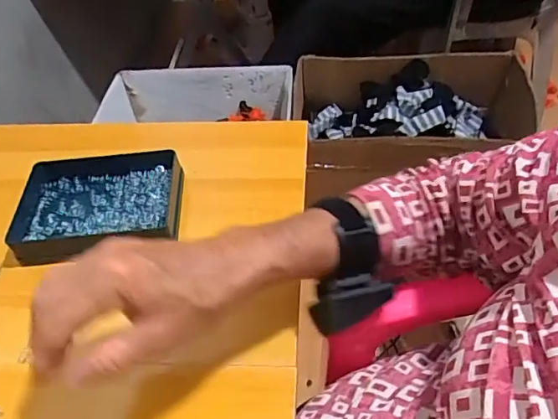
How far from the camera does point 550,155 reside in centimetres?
29.7

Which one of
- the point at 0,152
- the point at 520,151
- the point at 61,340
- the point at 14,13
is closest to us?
the point at 61,340

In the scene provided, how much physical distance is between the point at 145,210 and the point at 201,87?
2.249ft

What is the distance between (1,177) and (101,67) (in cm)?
116.7

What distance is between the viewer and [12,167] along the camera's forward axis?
563 millimetres

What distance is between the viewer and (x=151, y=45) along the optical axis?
1566 millimetres

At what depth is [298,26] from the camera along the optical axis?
1.032 metres

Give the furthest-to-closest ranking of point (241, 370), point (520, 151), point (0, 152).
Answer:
point (0, 152) > point (241, 370) > point (520, 151)

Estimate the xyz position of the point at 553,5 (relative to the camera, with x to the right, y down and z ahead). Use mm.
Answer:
(603, -447, 1066)

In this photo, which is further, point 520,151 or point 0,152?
point 0,152

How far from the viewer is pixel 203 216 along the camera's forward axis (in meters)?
0.502

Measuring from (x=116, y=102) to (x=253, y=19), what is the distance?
472mm

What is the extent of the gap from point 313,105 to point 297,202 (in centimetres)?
68.1

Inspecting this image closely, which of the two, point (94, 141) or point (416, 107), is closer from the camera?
point (94, 141)

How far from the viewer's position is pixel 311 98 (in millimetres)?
1118

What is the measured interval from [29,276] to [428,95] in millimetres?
848

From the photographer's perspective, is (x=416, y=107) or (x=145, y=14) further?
(x=145, y=14)

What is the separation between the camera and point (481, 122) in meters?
1.036

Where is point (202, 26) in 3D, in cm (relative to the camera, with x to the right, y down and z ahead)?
(-23.2, -55.8, 152.5)

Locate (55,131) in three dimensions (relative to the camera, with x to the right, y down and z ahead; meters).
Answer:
(-0.260, -0.090, 0.589)

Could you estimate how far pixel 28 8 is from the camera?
104.2cm

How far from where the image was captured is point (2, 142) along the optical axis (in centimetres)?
59.2

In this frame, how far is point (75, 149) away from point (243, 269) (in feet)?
1.188
